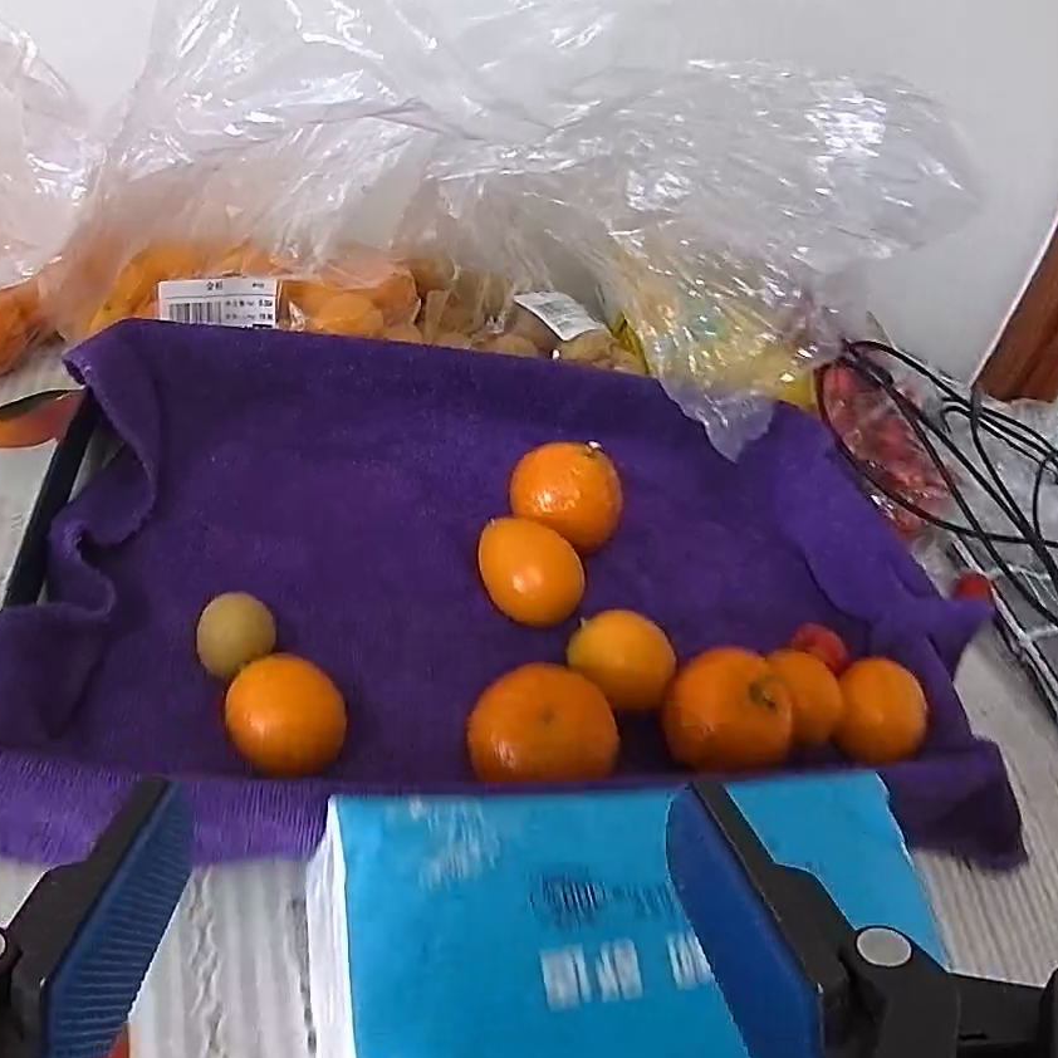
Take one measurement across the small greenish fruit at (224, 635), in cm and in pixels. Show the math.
Actual size: about 2.5 cm
Edges: (198, 653), (267, 609)
Size in pixels = sqrt((267 - 198)^2 + (653 - 609)^2) = 82 px
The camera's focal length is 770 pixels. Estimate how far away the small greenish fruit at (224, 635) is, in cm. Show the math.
Depth = focal length * actual size / size in pixels = 770 * 2.5 / 82 = 23.5 cm
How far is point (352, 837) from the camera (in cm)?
15.2
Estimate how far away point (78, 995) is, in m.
0.068
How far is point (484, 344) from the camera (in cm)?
33.6
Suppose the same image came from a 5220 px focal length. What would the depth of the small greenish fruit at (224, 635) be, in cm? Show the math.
Depth = focal length * actual size / size in pixels = 5220 * 2.5 / 82 = 159.1 cm
